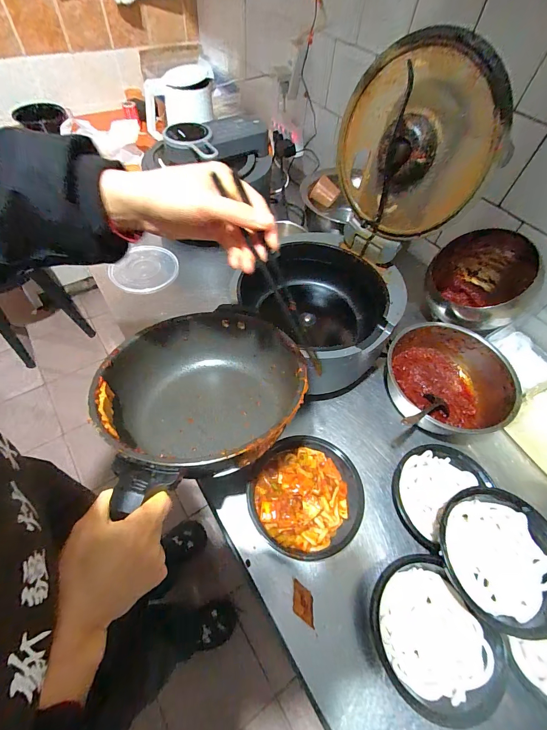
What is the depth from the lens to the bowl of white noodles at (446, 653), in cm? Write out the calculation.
Edges: (379, 576), (489, 718)
True span across the line of sight: about 24.8 cm
Span in the image = sqrt((489 - 379)^2 + (718 - 576)^2) = 180 px
Focal length: about 320 px
Depth = focal length * true span / span in the image = 320 * 24.8 / 180 = 44.1 cm
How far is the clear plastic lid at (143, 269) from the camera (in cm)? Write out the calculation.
Edges: (108, 269), (178, 269)
True span across the line of sight: about 18.9 cm
Span in the image = 178 - 108 = 70 px
Depth = focal length * true span / span in the image = 320 * 18.9 / 70 = 86.4 cm
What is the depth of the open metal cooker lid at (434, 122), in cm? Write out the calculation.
Edges: (425, 28), (425, 235)
True span across the line of sight: about 33.4 cm
Span in the image = 235 - 28 = 207 px
Depth = focal length * true span / span in the image = 320 * 33.4 / 207 = 51.6 cm
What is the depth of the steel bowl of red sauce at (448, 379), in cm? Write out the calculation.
Edges: (386, 385), (521, 385)
True span across the line of sight: about 27.1 cm
Span in the image = 521 - 386 = 135 px
Depth = focal length * true span / span in the image = 320 * 27.1 / 135 = 64.2 cm
